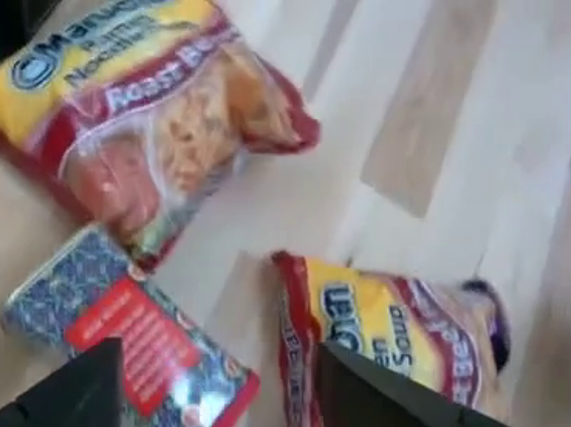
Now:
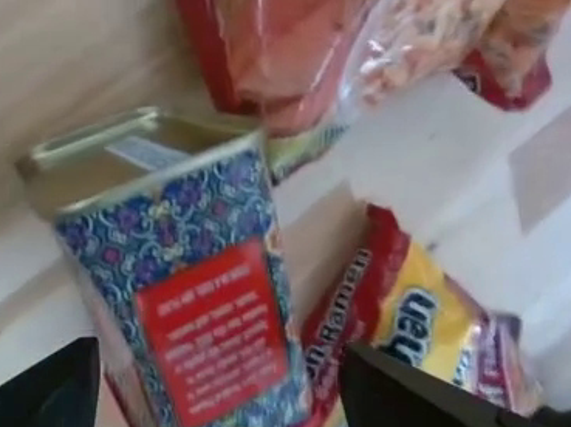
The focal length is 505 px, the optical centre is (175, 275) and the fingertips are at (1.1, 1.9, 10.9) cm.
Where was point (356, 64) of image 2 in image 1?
[160, 174]
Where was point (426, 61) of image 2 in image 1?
[200, 152]
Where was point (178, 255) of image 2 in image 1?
[79, 302]
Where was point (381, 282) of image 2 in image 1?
[301, 295]
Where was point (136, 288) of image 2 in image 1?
[63, 329]
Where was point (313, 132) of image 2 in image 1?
[158, 218]
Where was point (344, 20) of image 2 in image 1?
[133, 158]
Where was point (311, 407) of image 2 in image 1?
[244, 374]
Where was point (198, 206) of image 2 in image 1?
[78, 272]
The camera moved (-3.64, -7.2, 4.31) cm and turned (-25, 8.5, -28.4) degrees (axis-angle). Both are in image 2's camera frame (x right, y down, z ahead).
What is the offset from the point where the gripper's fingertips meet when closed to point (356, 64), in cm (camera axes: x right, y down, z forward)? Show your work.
Match in image 1: (160, 174)
Lens distortion: small
Corrected for the turn = (160, 174) rotated by (25, -8.5, 28.4) degrees = (199, -102)
Parallax in y = -102 − 64 = -166 px
Pixels from centre = -102 − 275 = -377 px
Depth = (focal length × move down − pixels from centre × move ahead) ÷ parallax = (505 × (-7.2) − (-377) × 4.31) ÷ (-166) = (-3636 − (-1624.87)) ÷ (-166) = -2011.13 ÷ (-166) = 12.1 cm
Right of the camera = (x − centre x) × depth ÷ focal length = (356 − 175) × 12.1 ÷ 505 = 4.3 cm
Down from the camera = (y − centre y) × depth ÷ focal length = (64 − 275) × 12.1 ÷ 505 = -5.1 cm
From the fingertips = (right, down, depth) − fingertips = (4.3, -5.1, 12.1) − (1.1, 1.9, 10.9) = (3.2, -7.0, 1.2) cm
Is that point where the fingertips would close? no
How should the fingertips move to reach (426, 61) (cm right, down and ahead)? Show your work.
Match in image 1: (200, 152)
Lens distortion: small
Corrected for the turn = (200, 152) rotated by (25, -8.5, 28.4) degrees = (255, -101)
Parallax in x = 255 − 426 = -171 px
Pixels from centre = 255 − 175 = 80 px
Depth = (focal length × move right − pixels from centre × move ahead) ÷ parallax = (505 × (-3.64) − 80 × 4.31) ÷ (-171) = (-1838.2 − 344.8) ÷ (-171) = -2183 ÷ (-171) = 12.8 cm
Right of the camera = (x − centre x) × depth ÷ focal length = (426 − 175) × 12.8 ÷ 505 = 6.4 cm
Down from the camera = (y − centre y) × depth ÷ focal length = (61 − 275) × 12.8 ÷ 505 = -5.4 cm
From the fingertips = (right, down, depth) − fingertips = (6.4, -5.4, 12.8) − (1.1, 1.9, 10.9) = (5.3, -7.3, 1.9) cm
Is that point where the fingertips would close? no
